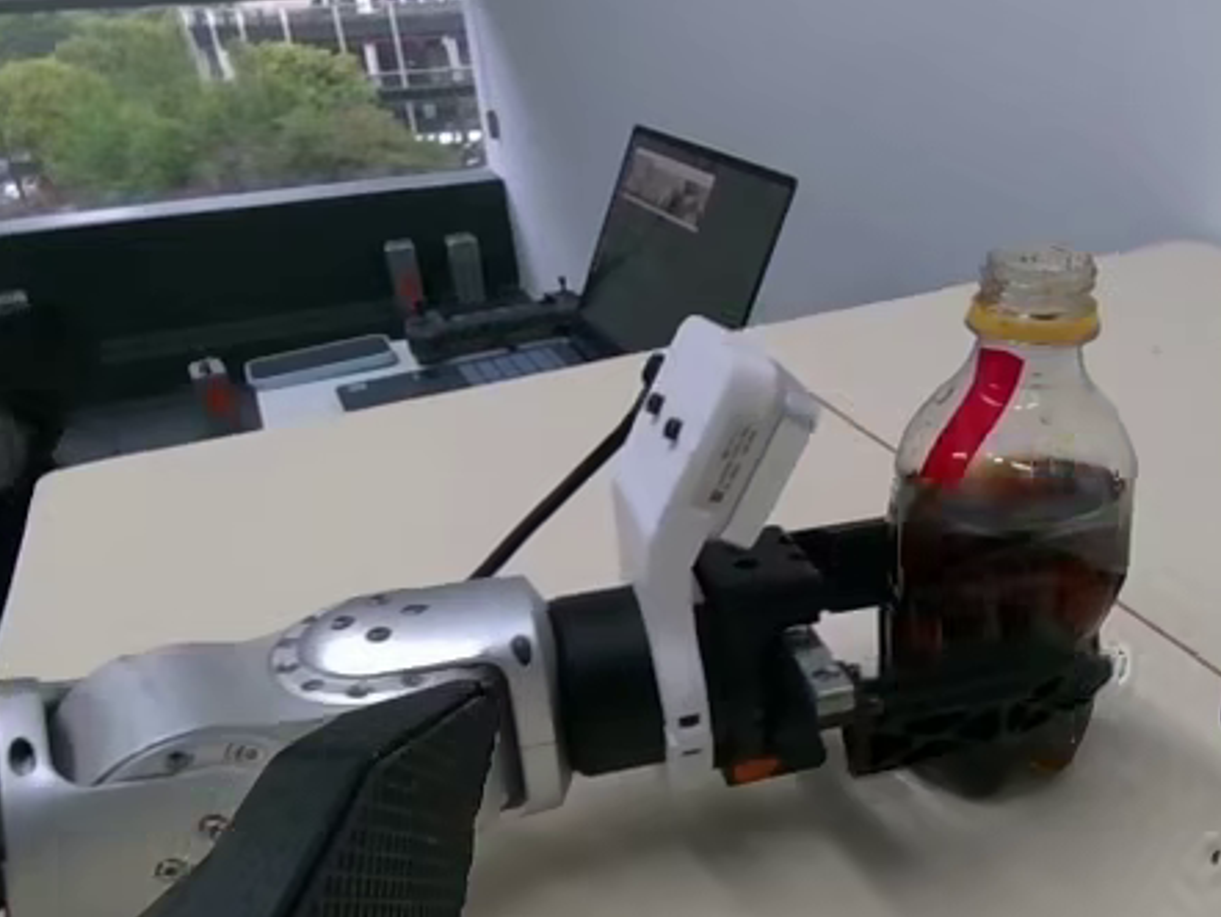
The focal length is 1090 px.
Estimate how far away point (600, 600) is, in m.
0.259
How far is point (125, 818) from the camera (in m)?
0.209
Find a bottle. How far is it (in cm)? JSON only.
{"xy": [1015, 465], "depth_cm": 26.2}
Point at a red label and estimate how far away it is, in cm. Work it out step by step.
Position in the image: (982, 404)
Edges: (943, 482), (1007, 350)
Size in the image = √((1007 - 943)² + (482 - 350)²) = 147 px
True size ≈ 3.5 cm
Depth = focal length · true size / size in the image = 1090 · 3.5 / 147 = 26.0 cm
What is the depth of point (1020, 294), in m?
0.257
